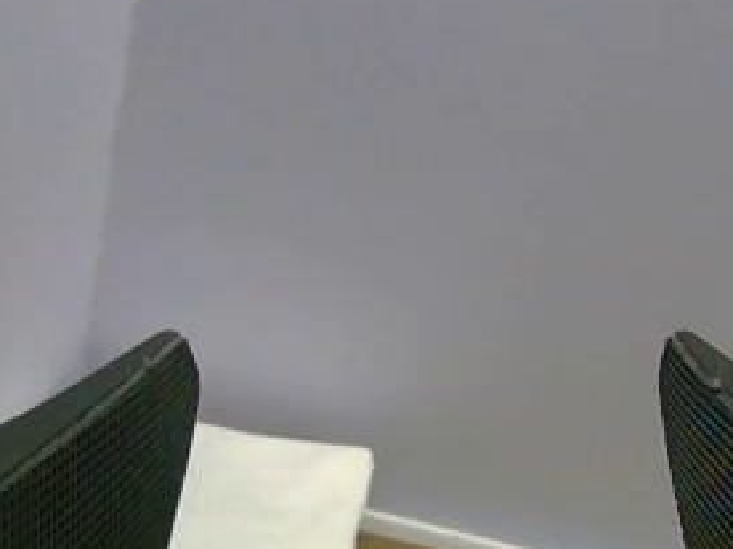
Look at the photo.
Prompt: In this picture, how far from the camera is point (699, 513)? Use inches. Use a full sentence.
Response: In camera coordinates, point (699, 513) has a depth of 5.0 inches.

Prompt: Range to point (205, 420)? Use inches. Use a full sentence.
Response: The estimated depth of point (205, 420) from the camera is 35.1 inches.

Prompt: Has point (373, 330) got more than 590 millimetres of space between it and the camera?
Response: yes

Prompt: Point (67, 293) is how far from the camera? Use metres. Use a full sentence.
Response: Along the camera's viewing axis, point (67, 293) is 0.800 metres out.

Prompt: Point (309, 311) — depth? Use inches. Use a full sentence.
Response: Relative to the camera, point (309, 311) sits at a depth of 33.0 inches.

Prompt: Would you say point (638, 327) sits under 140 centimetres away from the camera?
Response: yes

